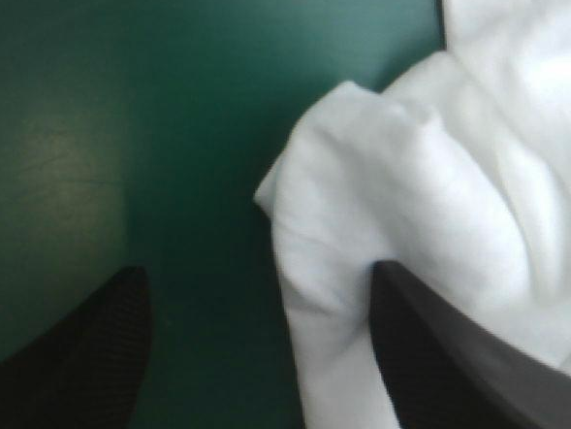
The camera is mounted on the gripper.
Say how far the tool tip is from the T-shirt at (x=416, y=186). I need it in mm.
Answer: 46mm
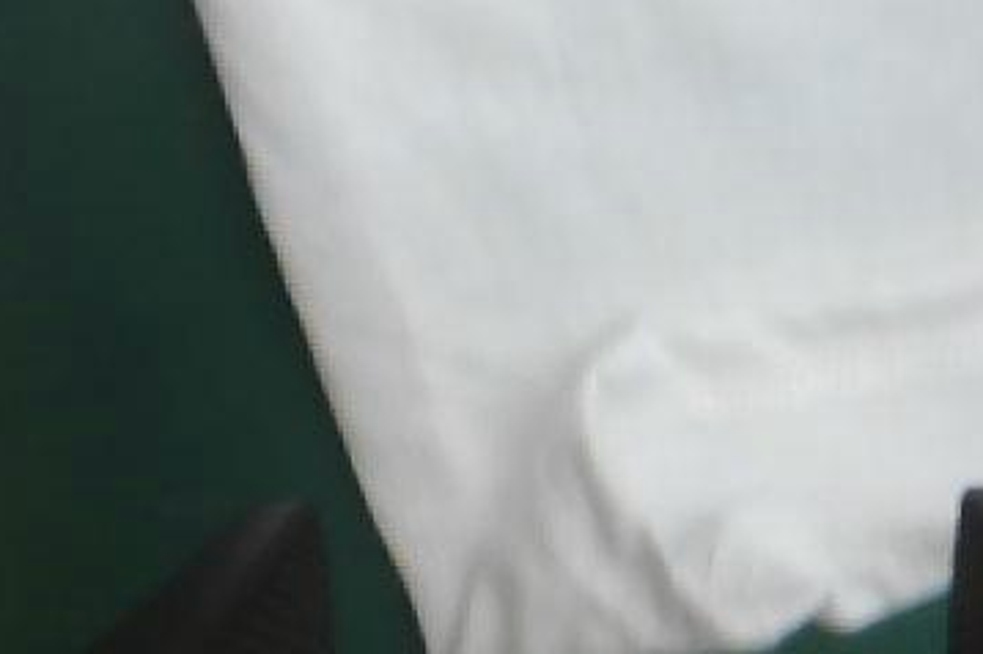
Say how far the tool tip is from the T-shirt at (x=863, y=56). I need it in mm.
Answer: 135mm
